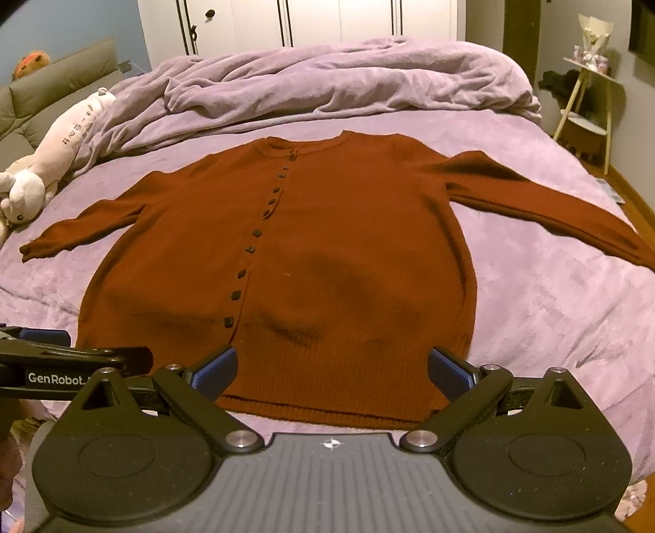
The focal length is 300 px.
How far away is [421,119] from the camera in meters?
0.631

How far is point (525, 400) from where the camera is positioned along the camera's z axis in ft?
0.250

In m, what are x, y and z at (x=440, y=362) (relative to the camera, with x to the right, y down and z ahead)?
(0.044, 0.034, 0.116)

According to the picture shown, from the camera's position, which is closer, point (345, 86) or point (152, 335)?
point (152, 335)

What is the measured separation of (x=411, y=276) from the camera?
1.001ft

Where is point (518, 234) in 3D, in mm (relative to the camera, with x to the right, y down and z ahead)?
(241, -56, 343)

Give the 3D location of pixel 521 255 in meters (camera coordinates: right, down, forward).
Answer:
(0.226, -0.026, 0.316)

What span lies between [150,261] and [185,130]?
0.547 meters

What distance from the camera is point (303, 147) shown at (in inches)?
21.61

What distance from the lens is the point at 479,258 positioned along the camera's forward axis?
32.1 centimetres

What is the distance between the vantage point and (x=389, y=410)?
0.230 metres

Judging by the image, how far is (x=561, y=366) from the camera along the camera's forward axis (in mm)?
224

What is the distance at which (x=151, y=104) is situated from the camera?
0.745 meters

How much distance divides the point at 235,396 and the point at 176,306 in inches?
4.69

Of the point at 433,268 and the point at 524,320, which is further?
the point at 433,268

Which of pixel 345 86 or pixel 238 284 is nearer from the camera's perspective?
pixel 238 284

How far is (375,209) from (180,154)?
555 millimetres

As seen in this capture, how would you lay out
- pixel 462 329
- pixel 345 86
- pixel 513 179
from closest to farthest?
pixel 462 329, pixel 513 179, pixel 345 86

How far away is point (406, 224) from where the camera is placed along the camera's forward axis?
36.4cm

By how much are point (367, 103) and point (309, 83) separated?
0.502 feet

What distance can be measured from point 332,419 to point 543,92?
2703 mm

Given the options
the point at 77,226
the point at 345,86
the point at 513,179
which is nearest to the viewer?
the point at 513,179

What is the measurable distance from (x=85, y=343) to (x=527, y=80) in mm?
1157
